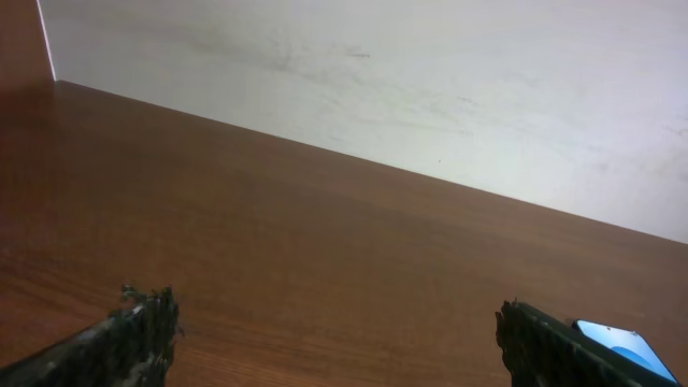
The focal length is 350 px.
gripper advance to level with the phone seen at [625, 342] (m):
0.19
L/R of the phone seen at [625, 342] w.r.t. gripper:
right
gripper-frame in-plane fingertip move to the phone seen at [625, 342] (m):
right 0.29; down 0.23
